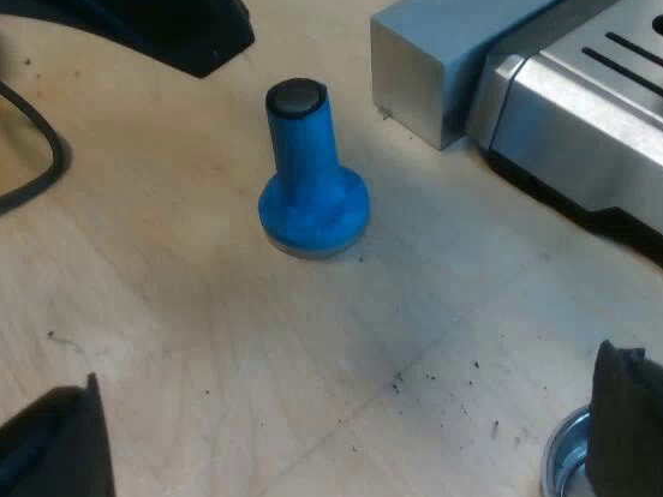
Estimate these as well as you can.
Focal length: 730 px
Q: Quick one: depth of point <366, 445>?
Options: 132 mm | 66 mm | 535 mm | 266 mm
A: 266 mm
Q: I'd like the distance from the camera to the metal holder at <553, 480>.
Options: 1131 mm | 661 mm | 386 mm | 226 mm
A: 226 mm
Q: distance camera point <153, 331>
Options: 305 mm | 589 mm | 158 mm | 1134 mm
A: 305 mm
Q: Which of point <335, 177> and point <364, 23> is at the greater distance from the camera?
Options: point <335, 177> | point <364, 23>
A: point <364, 23>
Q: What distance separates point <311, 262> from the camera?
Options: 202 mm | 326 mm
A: 326 mm
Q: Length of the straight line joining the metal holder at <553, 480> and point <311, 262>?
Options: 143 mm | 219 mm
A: 143 mm
